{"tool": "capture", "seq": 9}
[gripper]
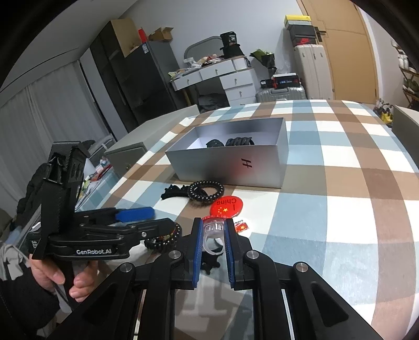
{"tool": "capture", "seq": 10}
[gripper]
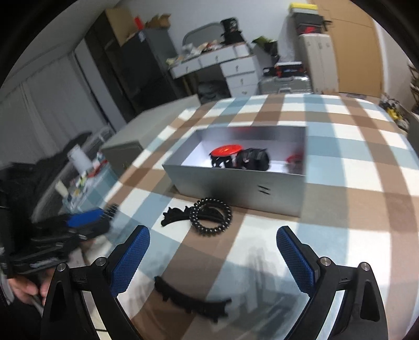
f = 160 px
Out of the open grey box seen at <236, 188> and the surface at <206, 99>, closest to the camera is the open grey box seen at <236, 188>.
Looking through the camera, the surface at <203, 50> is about 134.4 cm away.
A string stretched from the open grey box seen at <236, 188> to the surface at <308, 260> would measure 11.9 cm.
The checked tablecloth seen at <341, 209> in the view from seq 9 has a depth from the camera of 13.9 cm.
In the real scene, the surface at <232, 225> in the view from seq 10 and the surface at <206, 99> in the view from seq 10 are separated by 196.1 cm, point to point.
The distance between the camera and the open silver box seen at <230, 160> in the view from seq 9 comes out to 20.8 cm.
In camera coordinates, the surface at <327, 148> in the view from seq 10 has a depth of 22.2 cm.
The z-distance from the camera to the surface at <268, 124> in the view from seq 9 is 24.3 cm.
